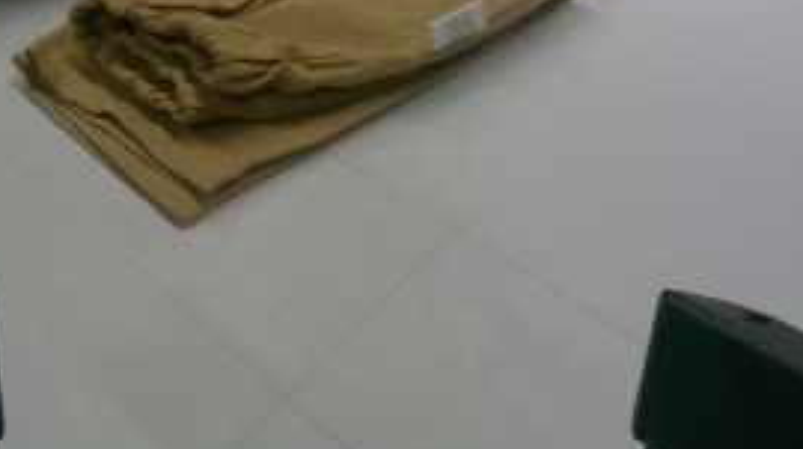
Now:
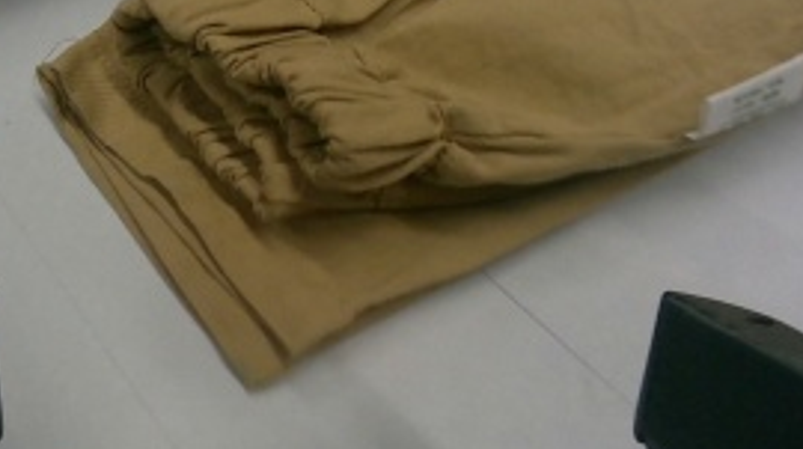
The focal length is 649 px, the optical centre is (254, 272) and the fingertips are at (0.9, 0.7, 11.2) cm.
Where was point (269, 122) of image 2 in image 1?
[179, 61]
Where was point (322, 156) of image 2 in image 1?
[213, 68]
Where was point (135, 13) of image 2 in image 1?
[86, 5]
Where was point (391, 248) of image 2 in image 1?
[264, 138]
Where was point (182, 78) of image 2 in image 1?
[119, 51]
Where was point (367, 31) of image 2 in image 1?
[239, 16]
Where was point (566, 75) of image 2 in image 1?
[362, 31]
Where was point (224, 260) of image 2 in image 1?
[156, 152]
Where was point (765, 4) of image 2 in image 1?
out of view
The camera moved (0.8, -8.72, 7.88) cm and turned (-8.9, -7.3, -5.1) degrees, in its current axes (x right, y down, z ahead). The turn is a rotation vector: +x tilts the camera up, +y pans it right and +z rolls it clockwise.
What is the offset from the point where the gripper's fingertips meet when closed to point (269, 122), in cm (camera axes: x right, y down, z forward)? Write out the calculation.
In image 1: (179, 61)
Lens distortion: small
With the camera's turn undone = (179, 61) rotated by (8.9, 7.3, 5.1) degrees = (285, -59)
Parallax in y = -59 - 122 = -181 px
Pixels from centre = -59 - 272 = -331 px
Depth = (focal length * move down - pixels from centre * move ahead) / parallax = (649 * (-8.72) - (-331) * 7.88) / (-181) = (-5659.28 - (-2608.28)) / (-181) = -3051 / (-181) = 16.9 cm
Right of the camera = (x - centre x) * depth / focal length = (269 - 254) * 16.9 / 649 = 0.4 cm
Down from the camera = (y - centre y) * depth / focal length = (122 - 272) * 16.9 / 649 = -3.9 cm
From the fingertips = (right, down, depth) - fingertips = (0.4, -3.9, 16.9) - (0.9, 0.7, 11.2) = (-0.5, -4.6, 5.7) cm
Would the fingertips close on that exact spot? no
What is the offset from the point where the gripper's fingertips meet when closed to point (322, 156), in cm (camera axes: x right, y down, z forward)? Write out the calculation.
In image 1: (213, 68)
Lens distortion: small
With the camera's turn undone = (213, 68) rotated by (8.9, 7.3, 5.1) degrees = (320, -49)
Parallax in y = -49 - 156 = -205 px
Pixels from centre = -49 - 272 = -321 px
Depth = (focal length * move down - pixels from centre * move ahead) / parallax = (649 * (-8.72) - (-321) * 7.88) / (-205) = (-5659.28 - (-2529.48)) / (-205) = -3129.8 / (-205) = 15.3 cm
Right of the camera = (x - centre x) * depth / focal length = (322 - 254) * 15.3 / 649 = 1.6 cm
Down from the camera = (y - centre y) * depth / focal length = (156 - 272) * 15.3 / 649 = -2.7 cm
From the fingertips = (right, down, depth) - fingertips = (1.6, -2.7, 15.3) - (0.9, 0.7, 11.2) = (0.7, -3.4, 4.1) cm
Would the fingertips close on that exact spot? no
